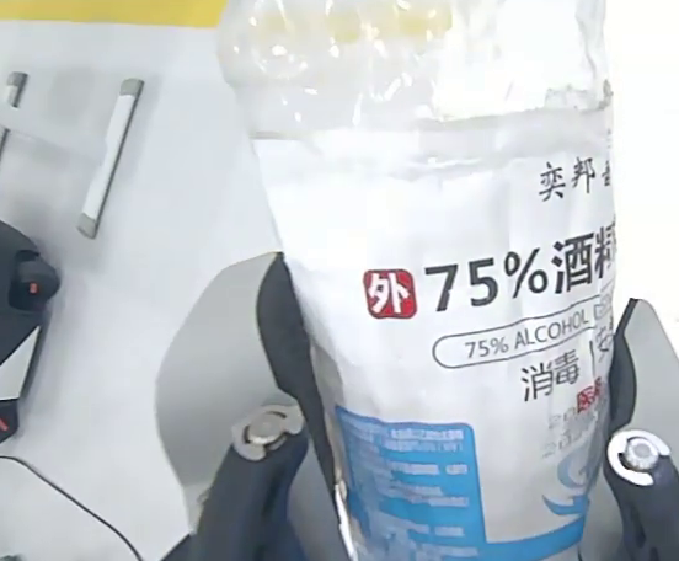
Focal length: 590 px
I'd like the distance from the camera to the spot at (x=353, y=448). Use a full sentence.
Measured from the camera, the spot at (x=353, y=448) is 10.8cm away.

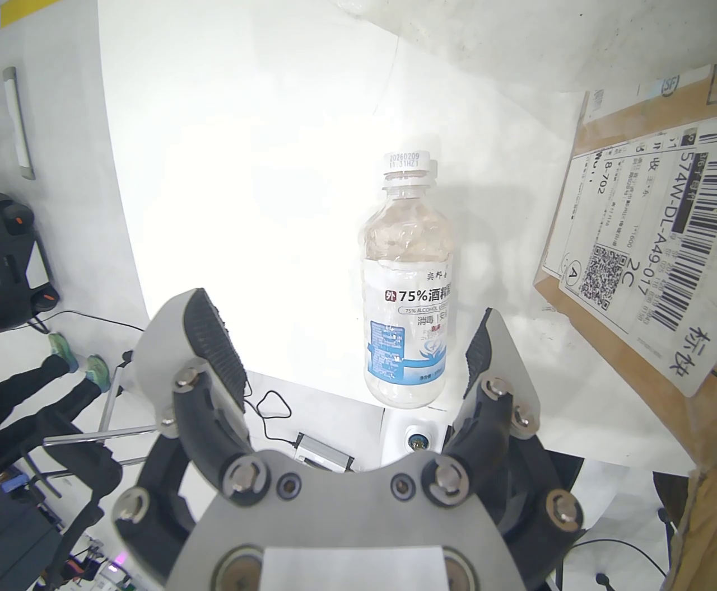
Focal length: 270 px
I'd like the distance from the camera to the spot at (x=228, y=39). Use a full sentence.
Measured from the camera, the spot at (x=228, y=39) is 19.1cm away.

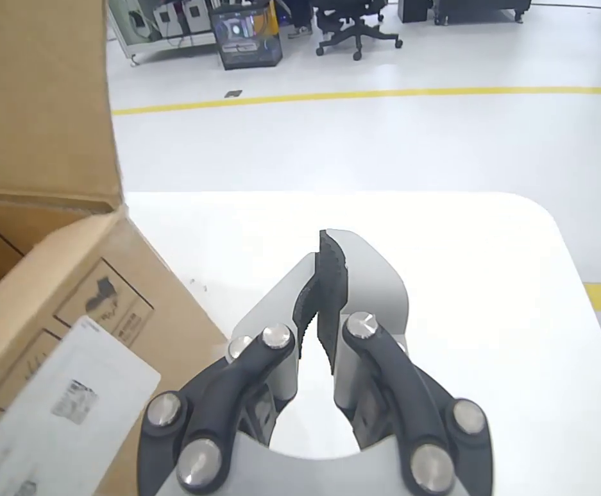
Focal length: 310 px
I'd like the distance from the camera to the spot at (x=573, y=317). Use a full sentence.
Measured from the camera, the spot at (x=573, y=317) is 22.9cm away.

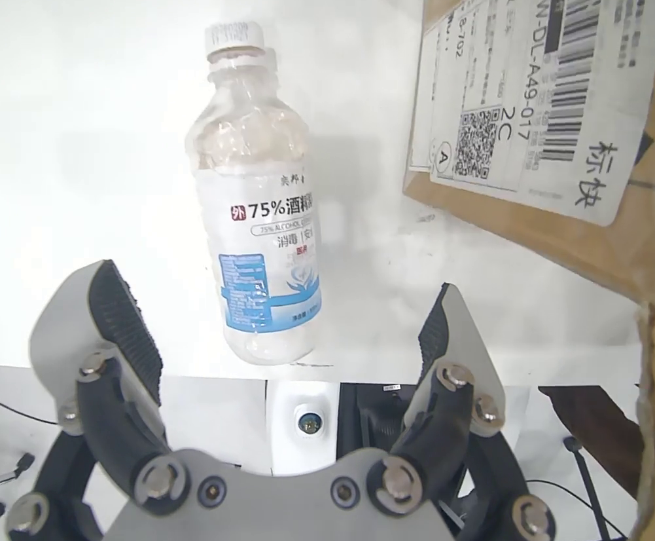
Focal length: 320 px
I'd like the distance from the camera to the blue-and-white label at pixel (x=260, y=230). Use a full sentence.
Measured from the camera, the blue-and-white label at pixel (x=260, y=230) is 15.2cm away.

